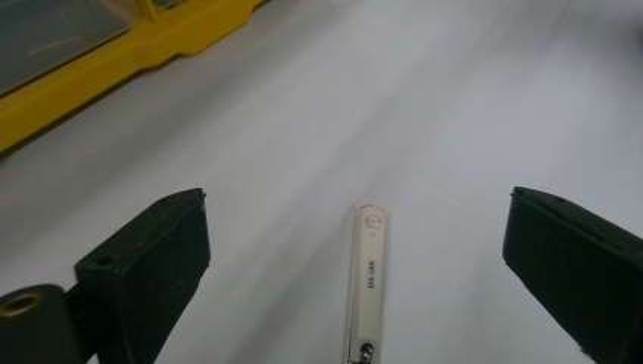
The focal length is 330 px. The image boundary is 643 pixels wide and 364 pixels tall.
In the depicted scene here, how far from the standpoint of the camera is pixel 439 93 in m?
0.204

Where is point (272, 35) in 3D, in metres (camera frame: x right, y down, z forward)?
(-0.034, -0.099, 0.223)

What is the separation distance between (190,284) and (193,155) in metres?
0.100

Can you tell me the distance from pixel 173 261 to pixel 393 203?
111 mm

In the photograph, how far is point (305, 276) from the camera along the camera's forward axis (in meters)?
0.140

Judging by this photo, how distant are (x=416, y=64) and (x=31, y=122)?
0.215 m

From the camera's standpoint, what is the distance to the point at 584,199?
0.169 metres

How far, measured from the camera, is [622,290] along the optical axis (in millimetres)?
61

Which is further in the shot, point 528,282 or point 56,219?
point 56,219

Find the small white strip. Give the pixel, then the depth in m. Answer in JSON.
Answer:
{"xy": [367, 285], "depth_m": 0.126}

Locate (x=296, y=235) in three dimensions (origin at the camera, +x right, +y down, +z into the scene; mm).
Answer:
(-11, 24, 149)

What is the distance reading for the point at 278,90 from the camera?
0.643 feet

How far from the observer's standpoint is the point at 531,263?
8.3 cm

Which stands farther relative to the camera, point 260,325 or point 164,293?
point 260,325

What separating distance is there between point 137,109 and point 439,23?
213mm

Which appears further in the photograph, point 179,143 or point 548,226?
point 179,143

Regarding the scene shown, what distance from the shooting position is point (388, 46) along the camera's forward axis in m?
0.225

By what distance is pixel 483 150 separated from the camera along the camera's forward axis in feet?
0.597
